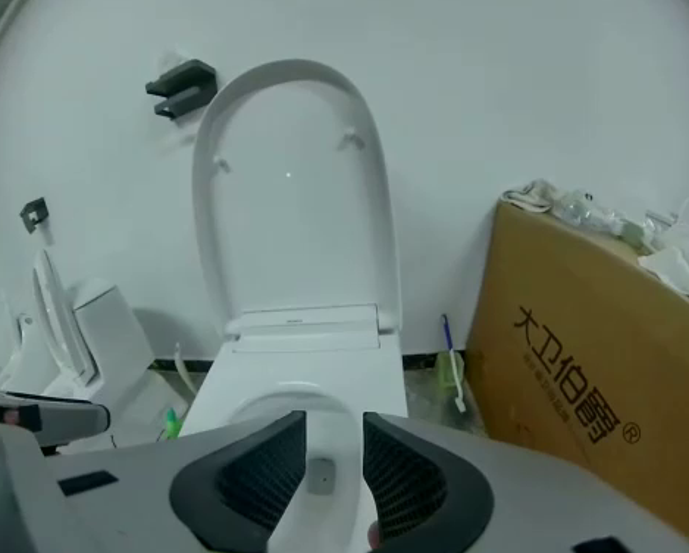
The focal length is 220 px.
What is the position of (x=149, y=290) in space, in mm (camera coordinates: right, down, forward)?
(-803, 36, 739)

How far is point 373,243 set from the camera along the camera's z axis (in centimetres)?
41.0

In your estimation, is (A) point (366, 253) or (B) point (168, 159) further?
(B) point (168, 159)

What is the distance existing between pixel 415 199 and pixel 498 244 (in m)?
0.266

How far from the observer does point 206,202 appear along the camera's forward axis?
394 millimetres

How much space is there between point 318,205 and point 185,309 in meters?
0.737

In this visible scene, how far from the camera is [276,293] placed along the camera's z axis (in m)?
0.452

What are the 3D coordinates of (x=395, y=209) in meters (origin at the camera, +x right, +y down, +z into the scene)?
(0.137, -0.180, 0.585)

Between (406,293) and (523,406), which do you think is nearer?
(523,406)

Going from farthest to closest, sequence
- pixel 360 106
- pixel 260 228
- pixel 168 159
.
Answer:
pixel 168 159, pixel 260 228, pixel 360 106

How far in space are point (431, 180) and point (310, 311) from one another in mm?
447

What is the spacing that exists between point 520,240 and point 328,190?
1.485 feet

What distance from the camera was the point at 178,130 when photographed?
0.496m

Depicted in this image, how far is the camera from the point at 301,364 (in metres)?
0.373

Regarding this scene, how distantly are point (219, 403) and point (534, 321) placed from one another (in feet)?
2.126

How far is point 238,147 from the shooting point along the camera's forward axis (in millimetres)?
380

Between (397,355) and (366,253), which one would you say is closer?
(397,355)

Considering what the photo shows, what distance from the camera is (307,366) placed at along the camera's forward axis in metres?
0.367

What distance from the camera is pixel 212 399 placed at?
31.4 cm

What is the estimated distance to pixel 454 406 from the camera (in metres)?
0.650

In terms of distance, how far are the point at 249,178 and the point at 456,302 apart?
0.686 m

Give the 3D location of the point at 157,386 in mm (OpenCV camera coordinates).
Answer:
(-753, 420, 665)

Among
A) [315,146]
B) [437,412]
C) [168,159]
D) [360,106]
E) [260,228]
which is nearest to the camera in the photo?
[360,106]
